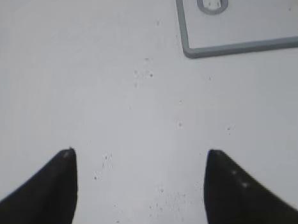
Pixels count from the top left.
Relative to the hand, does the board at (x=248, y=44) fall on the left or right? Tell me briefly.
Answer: Pretty sure it's right.
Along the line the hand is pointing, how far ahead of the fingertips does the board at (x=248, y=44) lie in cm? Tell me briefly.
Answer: Something like 28.9 centimetres.
